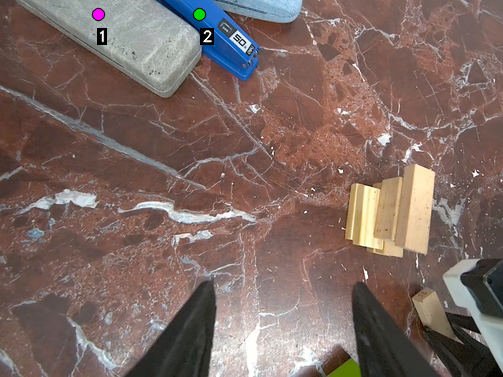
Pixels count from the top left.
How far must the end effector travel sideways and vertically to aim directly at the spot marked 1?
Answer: left: 0.165 meters, then up: 0.098 meters
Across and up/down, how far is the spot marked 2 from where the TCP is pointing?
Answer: left: 0.080 meters, then up: 0.099 meters
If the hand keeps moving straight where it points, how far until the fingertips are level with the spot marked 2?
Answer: 0.207 meters
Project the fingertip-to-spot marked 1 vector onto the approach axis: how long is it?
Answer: 0.190 meters
